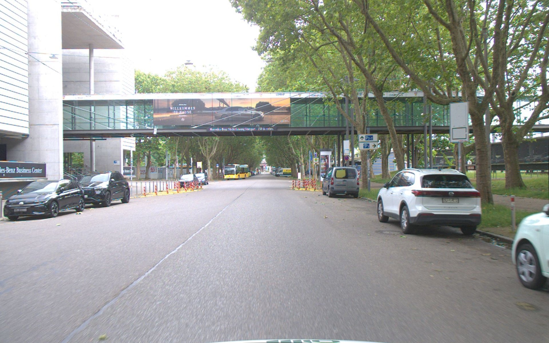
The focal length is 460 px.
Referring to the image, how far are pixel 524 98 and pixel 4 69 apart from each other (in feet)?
111

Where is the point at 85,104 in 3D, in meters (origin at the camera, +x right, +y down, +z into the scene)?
(-18.37, -5.80, 43.84)

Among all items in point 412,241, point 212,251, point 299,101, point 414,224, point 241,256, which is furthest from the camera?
point 299,101

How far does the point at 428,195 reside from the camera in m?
11.1

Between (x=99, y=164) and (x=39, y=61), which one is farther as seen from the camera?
(x=99, y=164)

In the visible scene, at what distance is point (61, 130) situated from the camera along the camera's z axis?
34820 millimetres

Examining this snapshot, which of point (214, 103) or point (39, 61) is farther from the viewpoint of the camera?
point (214, 103)

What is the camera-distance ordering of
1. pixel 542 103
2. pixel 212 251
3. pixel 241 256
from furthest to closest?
1. pixel 542 103
2. pixel 212 251
3. pixel 241 256

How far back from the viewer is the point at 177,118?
40316 mm

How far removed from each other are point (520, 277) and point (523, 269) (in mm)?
351

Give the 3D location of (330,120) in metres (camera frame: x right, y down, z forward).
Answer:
(4.51, -4.02, 40.51)

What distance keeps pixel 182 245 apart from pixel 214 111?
3143 cm

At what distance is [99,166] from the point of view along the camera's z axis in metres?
48.9

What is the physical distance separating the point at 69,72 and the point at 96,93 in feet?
11.5

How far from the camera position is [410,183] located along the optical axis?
11.7 m

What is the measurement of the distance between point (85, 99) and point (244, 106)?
13868 mm

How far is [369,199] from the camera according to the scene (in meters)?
25.6

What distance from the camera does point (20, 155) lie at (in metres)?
34.5

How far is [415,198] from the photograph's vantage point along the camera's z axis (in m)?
11.5

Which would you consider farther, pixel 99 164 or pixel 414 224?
pixel 99 164

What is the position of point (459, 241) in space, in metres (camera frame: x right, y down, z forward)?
(4.17, 1.60, 10.66)

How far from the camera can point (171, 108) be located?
40.2 m

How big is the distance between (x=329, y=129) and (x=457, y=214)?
2917 centimetres
